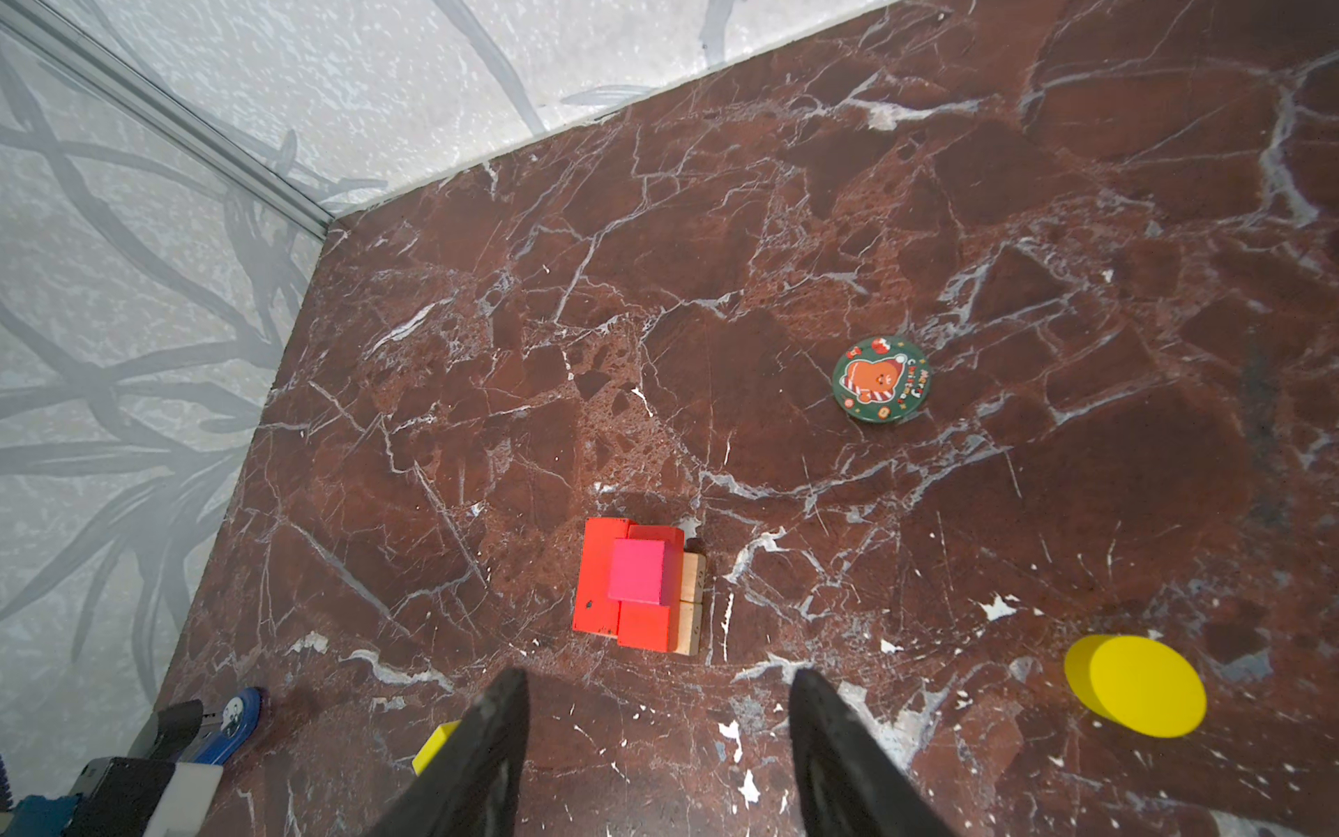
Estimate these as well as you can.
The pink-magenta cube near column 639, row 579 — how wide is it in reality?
3.2 cm
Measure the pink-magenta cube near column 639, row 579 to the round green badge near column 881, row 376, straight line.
16.7 cm
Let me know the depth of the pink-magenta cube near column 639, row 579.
24.4 cm
